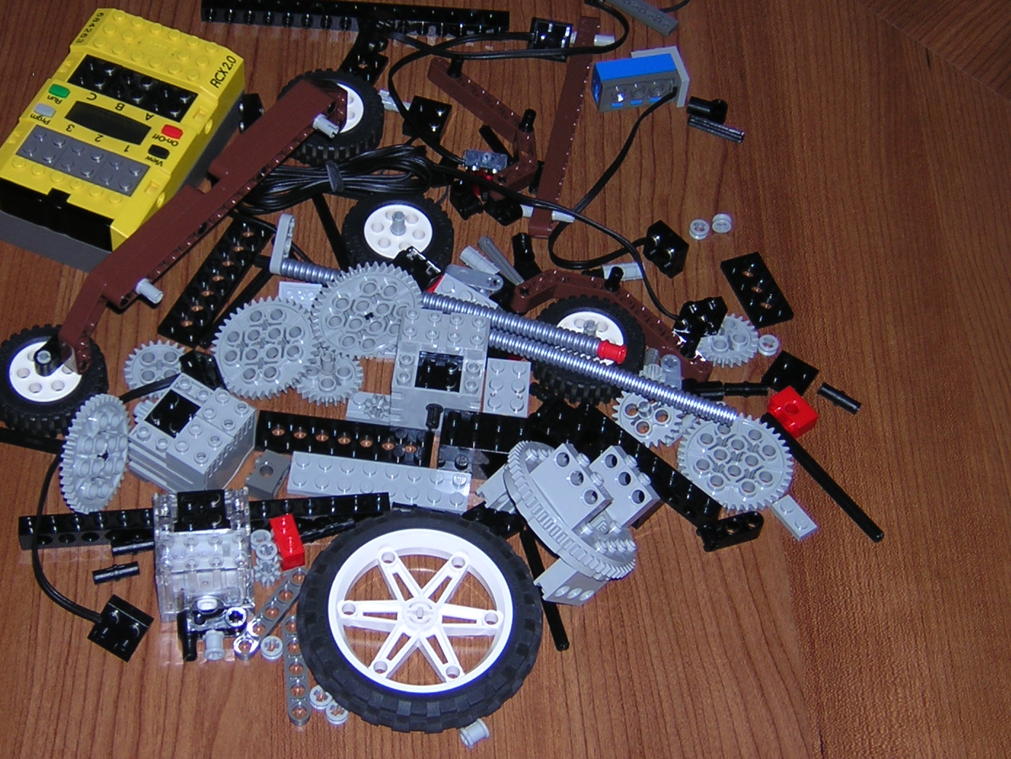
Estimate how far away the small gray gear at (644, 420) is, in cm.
76.0
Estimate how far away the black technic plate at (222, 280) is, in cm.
78.8
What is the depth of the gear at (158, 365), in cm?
76.0
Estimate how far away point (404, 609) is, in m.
0.70
